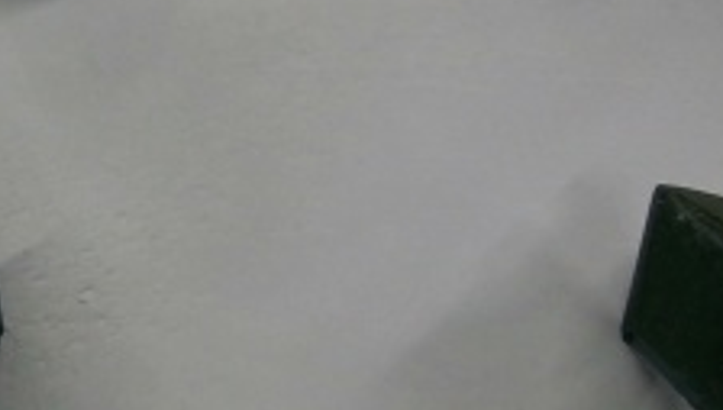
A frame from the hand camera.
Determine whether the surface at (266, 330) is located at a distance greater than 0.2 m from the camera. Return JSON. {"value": false}
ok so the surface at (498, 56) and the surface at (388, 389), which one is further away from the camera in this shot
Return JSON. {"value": "surface at (498, 56)"}
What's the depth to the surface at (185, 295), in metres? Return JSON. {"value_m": 0.099}
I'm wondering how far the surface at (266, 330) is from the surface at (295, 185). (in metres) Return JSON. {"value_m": 0.024}
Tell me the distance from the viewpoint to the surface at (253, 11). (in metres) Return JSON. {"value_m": 0.124}
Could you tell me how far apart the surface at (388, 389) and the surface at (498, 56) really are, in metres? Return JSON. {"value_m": 0.062}
